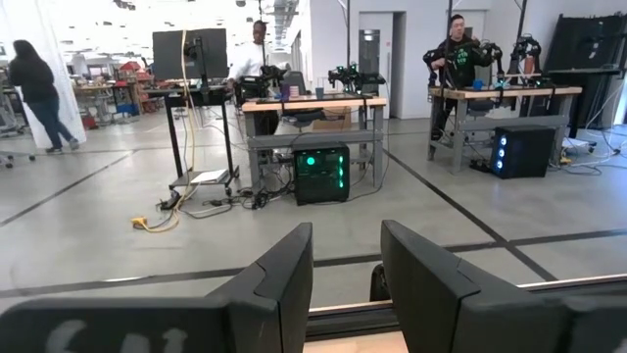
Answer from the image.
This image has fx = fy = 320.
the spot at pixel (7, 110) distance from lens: 4527 mm.
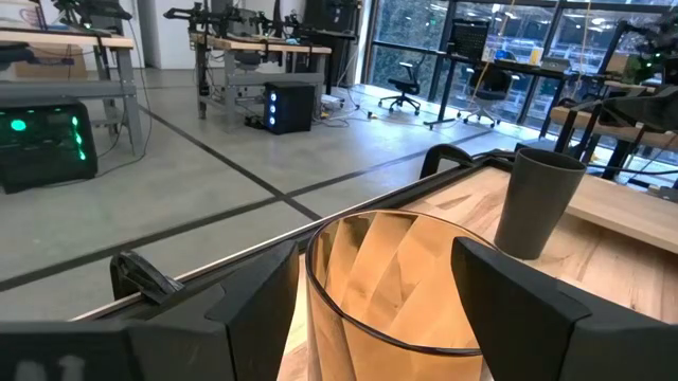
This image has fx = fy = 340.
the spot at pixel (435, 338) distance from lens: 155 mm.
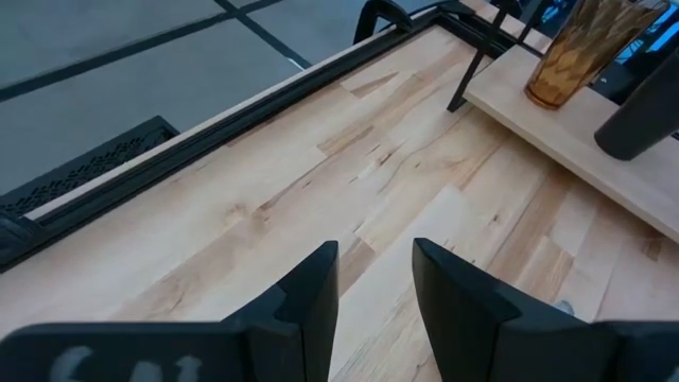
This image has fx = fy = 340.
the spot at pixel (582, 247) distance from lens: 432 mm.
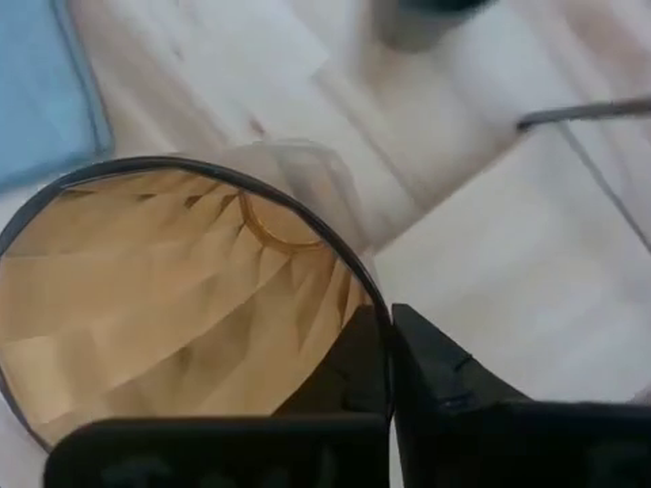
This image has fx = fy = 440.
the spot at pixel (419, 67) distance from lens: 307 mm.
